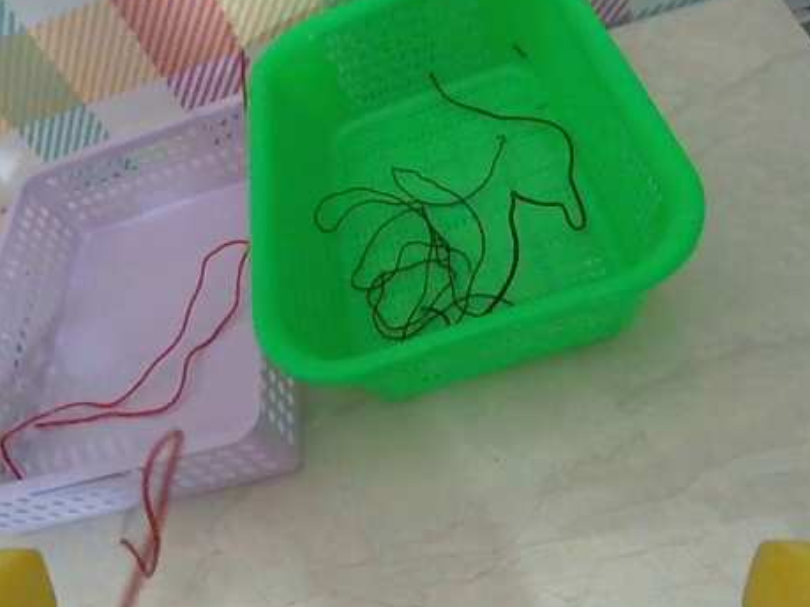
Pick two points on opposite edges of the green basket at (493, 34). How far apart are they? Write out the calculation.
Physical size ~ 26.4 cm
Edges: (251, 232), (657, 111)
Size in the image = sqrt((657 - 251)**2 + (232 - 111)**2) = 424 px
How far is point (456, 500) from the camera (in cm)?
41.7
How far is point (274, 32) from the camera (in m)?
0.639
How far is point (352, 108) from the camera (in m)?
0.641
